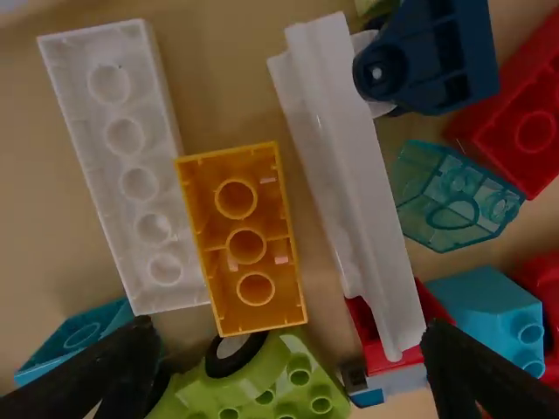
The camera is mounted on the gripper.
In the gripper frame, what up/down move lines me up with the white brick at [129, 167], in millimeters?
up 37 mm
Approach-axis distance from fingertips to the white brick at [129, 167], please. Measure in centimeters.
3.8 cm
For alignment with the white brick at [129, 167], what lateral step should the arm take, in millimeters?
left 53 mm
